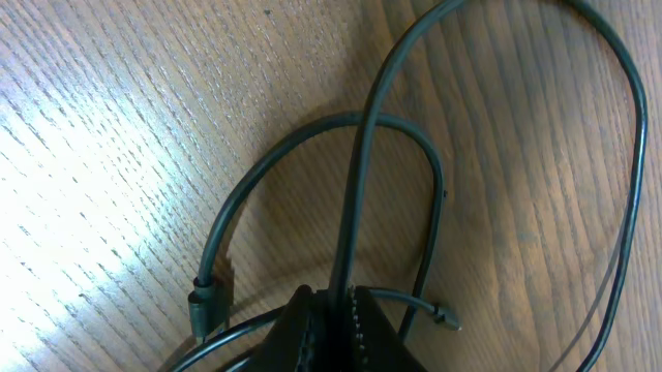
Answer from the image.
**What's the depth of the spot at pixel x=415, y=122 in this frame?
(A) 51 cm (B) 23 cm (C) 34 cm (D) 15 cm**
(D) 15 cm

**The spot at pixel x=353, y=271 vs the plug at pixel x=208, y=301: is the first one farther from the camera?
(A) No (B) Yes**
(B) Yes

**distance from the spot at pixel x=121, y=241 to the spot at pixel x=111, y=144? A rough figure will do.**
4 cm

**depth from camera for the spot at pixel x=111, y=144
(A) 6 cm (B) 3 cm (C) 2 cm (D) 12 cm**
(D) 12 cm

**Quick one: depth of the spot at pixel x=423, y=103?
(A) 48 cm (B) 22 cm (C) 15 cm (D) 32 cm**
(C) 15 cm

